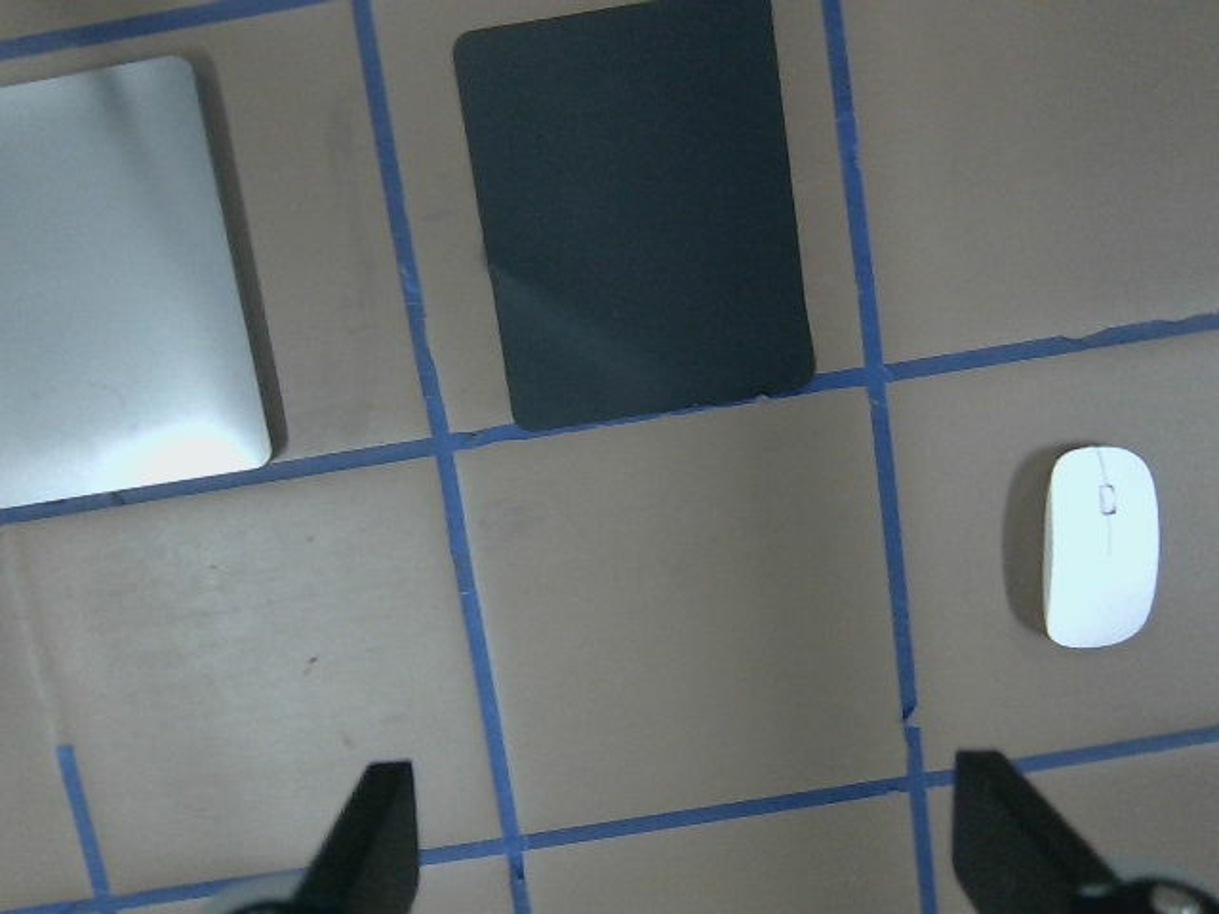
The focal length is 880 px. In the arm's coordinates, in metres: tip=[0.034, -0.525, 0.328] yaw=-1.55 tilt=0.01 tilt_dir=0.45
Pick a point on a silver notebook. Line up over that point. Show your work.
Silver notebook: pixel (128, 381)
Spot straight below the gripper: (641, 514)
Offset right in the picture ~ -0.272 m
Offset up in the picture ~ 0.079 m
Picture right, in the arm's axes = (cos(yaw), sin(yaw)) = (cos(-1.55), sin(-1.55)) = (0.021, -1.000)
Picture up, in the arm's axes = (-sin(yaw), cos(yaw)) = (1.000, 0.021)
Move = offset right * picture right + offset up * picture up = -0.272 * (0.021, -1.000) + 0.079 * (1.000, 0.021) = (0.073, 0.274) m
New position = tip + move = (0.034, -0.525) + (0.073, 0.274) = (0.107, -0.251) m
Length of the move = sqrt(0.073**2 + 0.274**2) = 0.284 m
Lined up before the move (within 0.02 m)? 0.284 >= 0.02, so no
